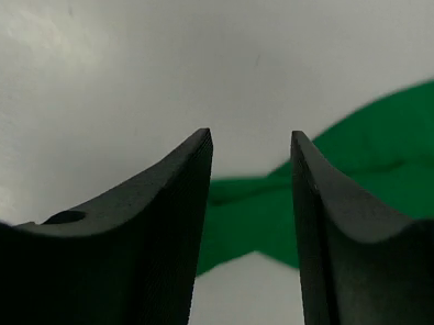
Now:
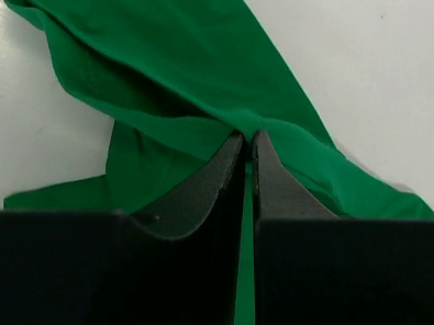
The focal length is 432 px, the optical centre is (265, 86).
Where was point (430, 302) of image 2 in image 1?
on the gripper
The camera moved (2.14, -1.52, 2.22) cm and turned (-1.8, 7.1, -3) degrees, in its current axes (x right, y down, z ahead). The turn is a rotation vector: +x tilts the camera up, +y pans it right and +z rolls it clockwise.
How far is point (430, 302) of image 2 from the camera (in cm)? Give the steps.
Same point in image 1: it moves with the camera, so can't triangulate
Depth ≈ 3.0 cm
